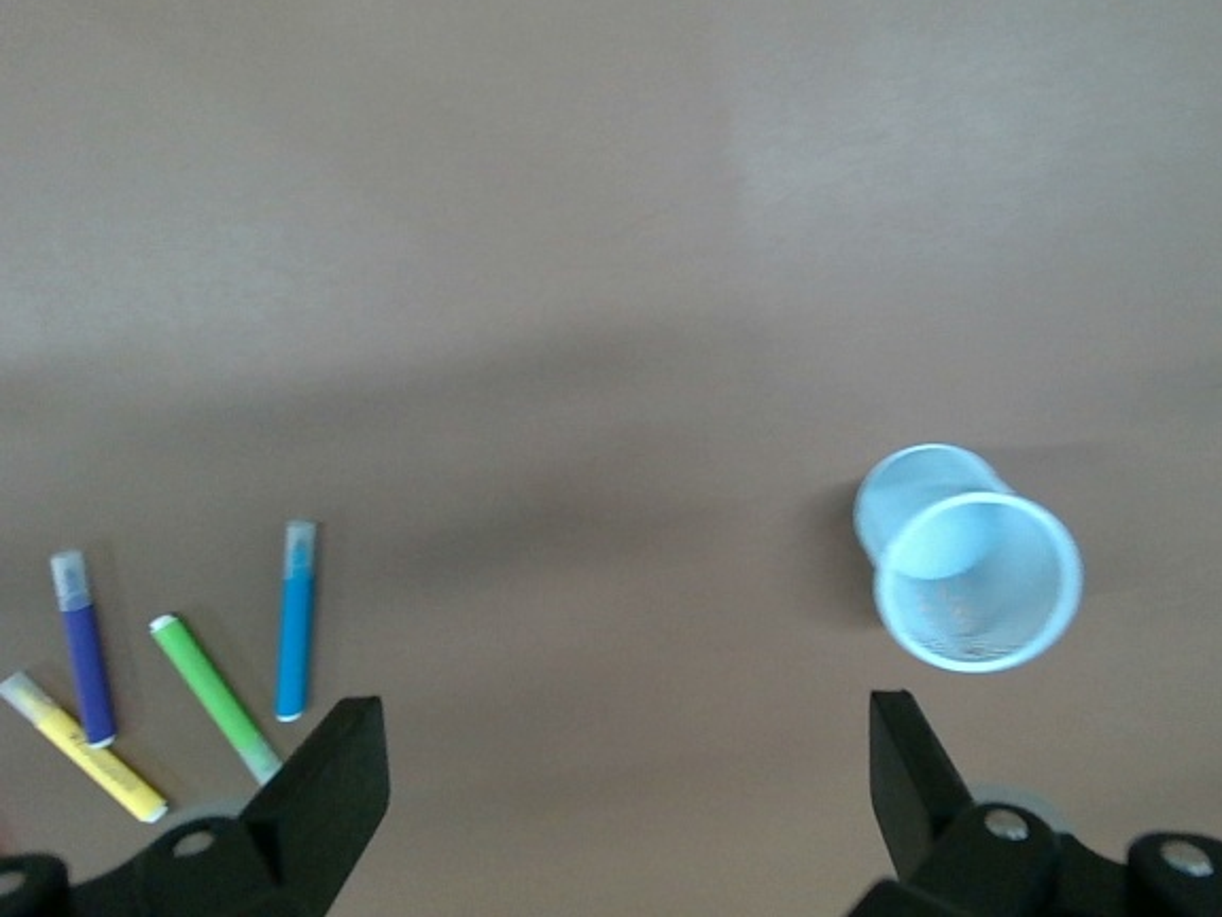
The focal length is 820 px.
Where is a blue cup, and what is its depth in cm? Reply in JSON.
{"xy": [979, 582], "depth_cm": 45.2}
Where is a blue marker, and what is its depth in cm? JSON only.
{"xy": [68, 565], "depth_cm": 50.9}
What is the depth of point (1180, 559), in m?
0.466
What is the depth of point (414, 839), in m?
0.541
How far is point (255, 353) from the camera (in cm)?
48.0
